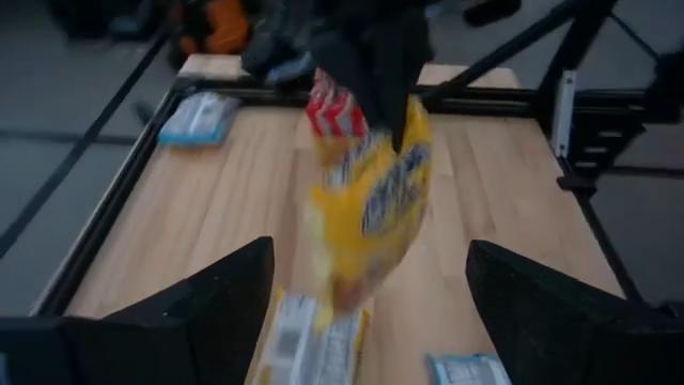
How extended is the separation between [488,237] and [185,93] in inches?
24.18

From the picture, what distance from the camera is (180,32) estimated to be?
6.591 feet

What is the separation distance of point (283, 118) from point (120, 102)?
1.798 meters

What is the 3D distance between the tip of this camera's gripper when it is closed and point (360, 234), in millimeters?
76

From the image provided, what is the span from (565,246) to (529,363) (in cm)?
51.5

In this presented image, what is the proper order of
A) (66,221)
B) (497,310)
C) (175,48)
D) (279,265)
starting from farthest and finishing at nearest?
(175,48) → (66,221) → (279,265) → (497,310)

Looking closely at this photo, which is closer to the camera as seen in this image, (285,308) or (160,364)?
(160,364)

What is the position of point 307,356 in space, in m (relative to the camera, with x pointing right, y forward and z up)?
(-0.039, 0.365, -0.170)

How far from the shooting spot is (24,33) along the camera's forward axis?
239.7 cm

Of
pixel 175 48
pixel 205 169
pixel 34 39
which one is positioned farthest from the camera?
pixel 34 39

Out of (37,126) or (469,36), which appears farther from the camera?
(469,36)

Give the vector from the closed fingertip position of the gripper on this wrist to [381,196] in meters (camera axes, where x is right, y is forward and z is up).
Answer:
(0.010, 0.084, 0.019)

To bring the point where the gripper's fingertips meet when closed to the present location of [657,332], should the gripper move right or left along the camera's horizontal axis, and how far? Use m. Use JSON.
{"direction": "right", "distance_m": 0.036}

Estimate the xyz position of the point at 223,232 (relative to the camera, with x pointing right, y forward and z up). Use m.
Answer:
(-0.173, 0.498, -0.053)

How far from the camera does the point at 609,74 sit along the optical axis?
236.4cm

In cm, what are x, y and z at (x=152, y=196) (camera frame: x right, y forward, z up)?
(-29.8, 53.4, -0.1)

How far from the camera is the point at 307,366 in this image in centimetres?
36.0

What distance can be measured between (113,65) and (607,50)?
137.26 inches

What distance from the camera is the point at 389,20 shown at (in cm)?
20.2

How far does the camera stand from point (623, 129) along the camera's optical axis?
2.296ft

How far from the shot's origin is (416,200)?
0.726 feet

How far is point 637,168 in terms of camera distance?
1879mm

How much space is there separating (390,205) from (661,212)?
2127 millimetres

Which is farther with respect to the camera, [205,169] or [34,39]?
[34,39]

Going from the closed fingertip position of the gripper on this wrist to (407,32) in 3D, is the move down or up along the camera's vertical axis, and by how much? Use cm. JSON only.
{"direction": "up", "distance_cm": 11.9}

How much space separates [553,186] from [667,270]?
1407 mm

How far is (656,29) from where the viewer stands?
9.120 ft
